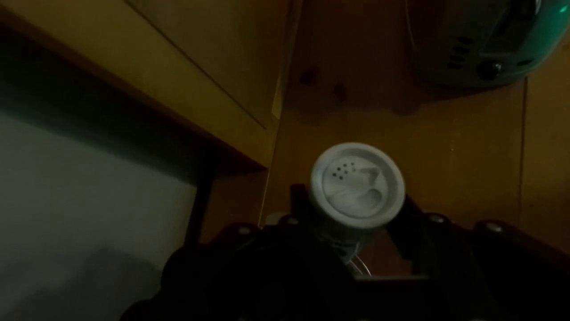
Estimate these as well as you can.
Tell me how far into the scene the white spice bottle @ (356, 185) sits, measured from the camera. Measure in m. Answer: 0.145
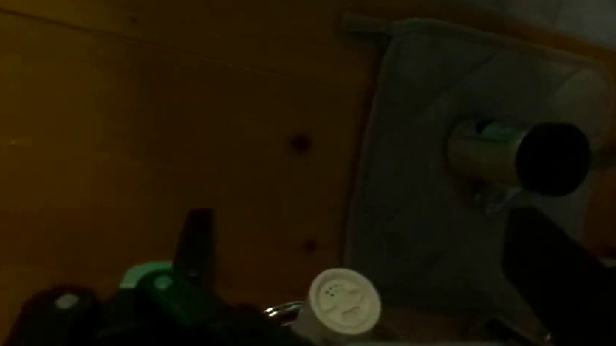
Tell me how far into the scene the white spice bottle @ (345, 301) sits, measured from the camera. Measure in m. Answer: 0.308
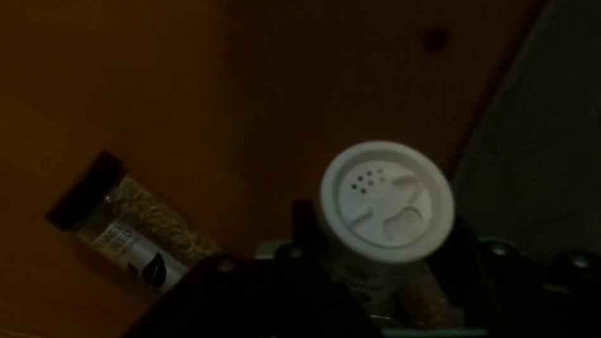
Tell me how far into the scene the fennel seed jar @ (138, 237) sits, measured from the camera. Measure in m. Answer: 0.227
